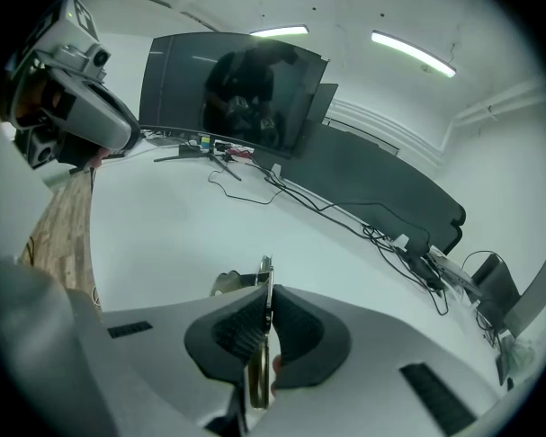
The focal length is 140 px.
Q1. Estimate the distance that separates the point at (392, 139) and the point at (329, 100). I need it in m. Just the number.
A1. 3.252

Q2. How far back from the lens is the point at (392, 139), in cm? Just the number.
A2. 216.1

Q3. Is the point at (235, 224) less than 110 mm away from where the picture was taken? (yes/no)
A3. No.

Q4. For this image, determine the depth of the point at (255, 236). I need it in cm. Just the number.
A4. 24.7

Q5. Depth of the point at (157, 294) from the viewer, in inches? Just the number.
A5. 4.6

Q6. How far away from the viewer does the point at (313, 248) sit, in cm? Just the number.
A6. 26.5

